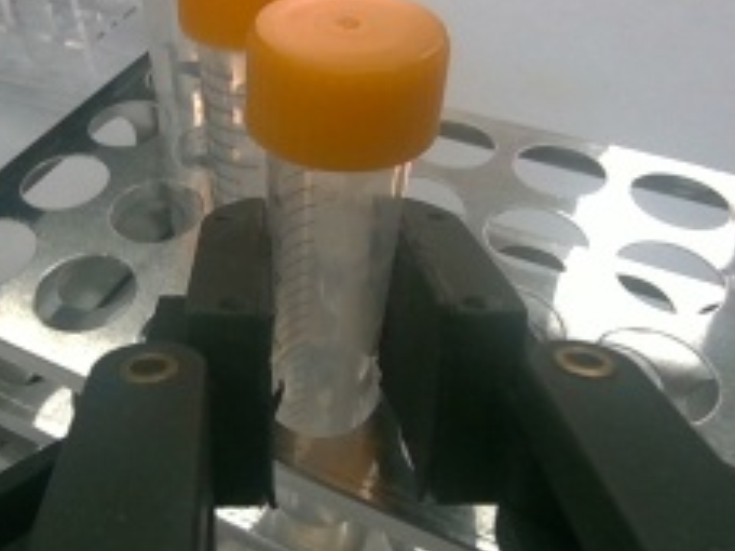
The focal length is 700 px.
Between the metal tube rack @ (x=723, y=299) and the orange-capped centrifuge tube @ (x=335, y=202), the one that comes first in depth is the orange-capped centrifuge tube.
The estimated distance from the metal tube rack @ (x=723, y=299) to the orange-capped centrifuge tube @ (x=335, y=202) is 9 cm.
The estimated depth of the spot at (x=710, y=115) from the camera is 31 cm.
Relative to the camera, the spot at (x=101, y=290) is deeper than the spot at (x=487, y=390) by 4 cm.
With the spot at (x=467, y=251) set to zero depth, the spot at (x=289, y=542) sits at 3 cm.
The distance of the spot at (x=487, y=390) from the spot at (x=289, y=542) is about 6 cm.
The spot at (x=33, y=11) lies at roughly 27 cm from the camera.
